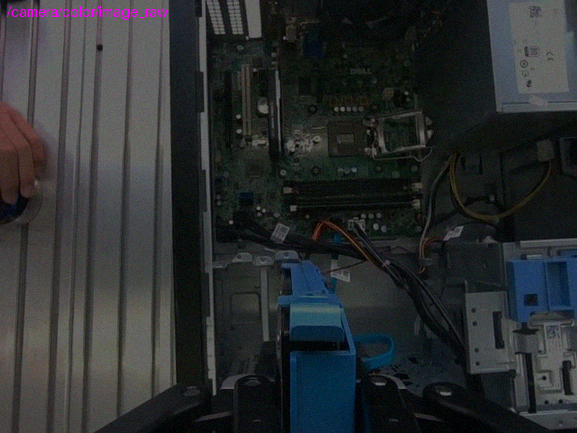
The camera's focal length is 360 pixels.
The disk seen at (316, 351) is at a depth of 116 millimeters.
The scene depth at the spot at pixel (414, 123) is 434 millimeters.
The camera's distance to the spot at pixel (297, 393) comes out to 113 millimeters.
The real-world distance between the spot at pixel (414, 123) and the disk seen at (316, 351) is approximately 385 millimeters.
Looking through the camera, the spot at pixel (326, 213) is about 420 millimeters away.
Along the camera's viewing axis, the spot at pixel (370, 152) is 430 millimeters out.
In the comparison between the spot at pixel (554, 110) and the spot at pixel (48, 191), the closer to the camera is the spot at pixel (554, 110).
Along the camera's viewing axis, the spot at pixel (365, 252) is 365 millimeters out.
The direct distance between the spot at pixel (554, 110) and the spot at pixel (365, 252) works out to 200 millimeters.
